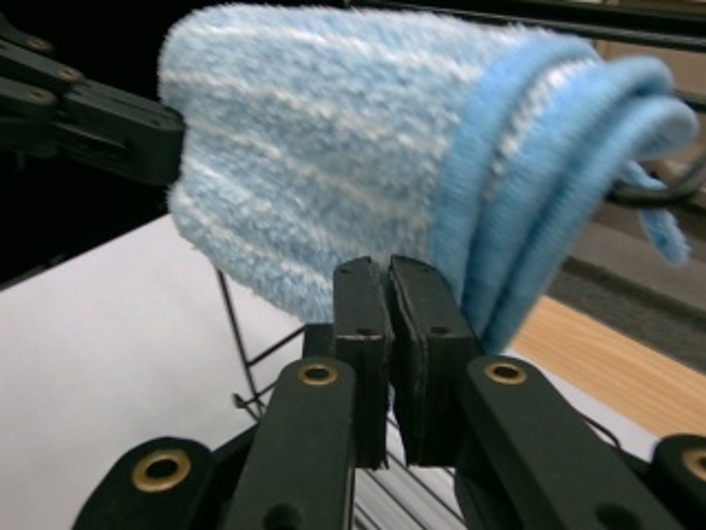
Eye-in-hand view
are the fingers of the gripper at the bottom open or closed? they look closed, or very nearly so.
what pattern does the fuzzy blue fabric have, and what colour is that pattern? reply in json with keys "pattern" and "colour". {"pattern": "stripes", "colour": "white"}
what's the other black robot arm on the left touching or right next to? the blue towel
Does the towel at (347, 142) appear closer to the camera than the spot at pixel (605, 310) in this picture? Yes
